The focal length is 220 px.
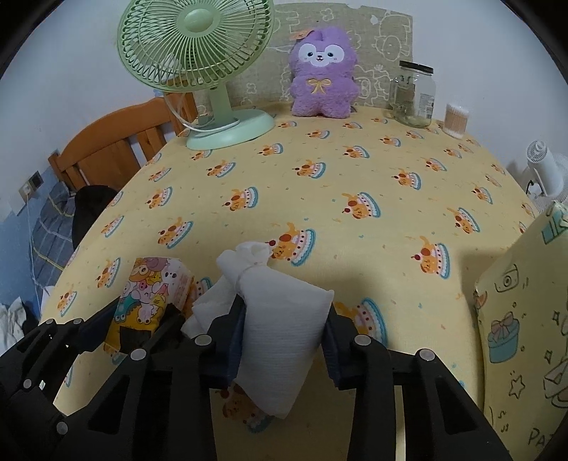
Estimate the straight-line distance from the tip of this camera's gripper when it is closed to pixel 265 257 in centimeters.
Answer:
3.1

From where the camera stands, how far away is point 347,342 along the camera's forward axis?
78 millimetres

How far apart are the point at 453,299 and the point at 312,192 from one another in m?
0.161

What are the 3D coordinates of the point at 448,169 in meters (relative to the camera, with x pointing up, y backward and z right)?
(0.105, -0.228, 0.233)

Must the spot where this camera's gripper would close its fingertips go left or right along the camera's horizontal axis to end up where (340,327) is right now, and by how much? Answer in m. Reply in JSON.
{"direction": "right", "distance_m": 0.024}

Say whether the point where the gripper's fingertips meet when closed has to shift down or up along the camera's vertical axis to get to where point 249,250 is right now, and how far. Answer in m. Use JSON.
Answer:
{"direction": "up", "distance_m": 0.033}

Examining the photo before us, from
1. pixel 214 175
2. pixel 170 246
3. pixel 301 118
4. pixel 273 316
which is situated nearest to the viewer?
pixel 273 316

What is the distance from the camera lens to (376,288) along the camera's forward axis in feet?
0.449

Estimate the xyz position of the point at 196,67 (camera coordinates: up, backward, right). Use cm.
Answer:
(22.7, -19.5, -11.0)

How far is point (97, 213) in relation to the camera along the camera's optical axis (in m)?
0.515

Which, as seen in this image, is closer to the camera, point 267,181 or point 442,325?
point 442,325

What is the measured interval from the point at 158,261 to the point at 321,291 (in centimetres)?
10.9

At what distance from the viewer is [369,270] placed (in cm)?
14.7

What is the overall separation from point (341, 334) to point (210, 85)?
32.9 cm

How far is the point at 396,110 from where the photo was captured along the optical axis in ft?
1.138

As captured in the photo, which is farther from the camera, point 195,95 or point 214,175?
point 195,95

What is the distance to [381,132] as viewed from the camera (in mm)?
312

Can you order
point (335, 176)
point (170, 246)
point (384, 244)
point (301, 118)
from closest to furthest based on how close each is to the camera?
1. point (384, 244)
2. point (170, 246)
3. point (335, 176)
4. point (301, 118)

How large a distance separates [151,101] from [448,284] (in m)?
0.716

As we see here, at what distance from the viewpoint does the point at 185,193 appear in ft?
0.790

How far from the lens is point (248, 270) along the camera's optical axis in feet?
0.369

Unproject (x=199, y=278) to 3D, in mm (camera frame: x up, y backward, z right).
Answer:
(-26, -158, -64)

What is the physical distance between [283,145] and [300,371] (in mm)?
287

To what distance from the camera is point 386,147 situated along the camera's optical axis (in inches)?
10.64

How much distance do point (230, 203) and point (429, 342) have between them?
0.208 meters

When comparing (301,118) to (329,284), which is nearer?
(329,284)

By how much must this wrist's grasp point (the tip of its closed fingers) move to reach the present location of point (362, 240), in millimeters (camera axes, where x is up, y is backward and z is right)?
(40, -36, 63)
